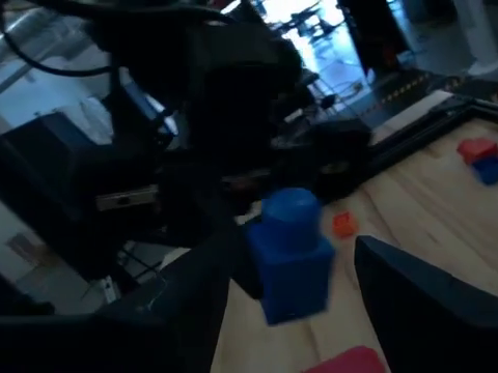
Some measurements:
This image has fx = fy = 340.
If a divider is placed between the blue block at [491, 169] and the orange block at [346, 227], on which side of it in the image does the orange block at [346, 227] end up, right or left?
left
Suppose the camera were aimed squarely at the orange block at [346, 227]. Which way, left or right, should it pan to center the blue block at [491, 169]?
right
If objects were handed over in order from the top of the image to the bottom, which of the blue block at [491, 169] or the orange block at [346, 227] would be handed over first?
the blue block
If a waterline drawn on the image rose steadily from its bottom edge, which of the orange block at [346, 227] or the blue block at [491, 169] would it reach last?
the blue block
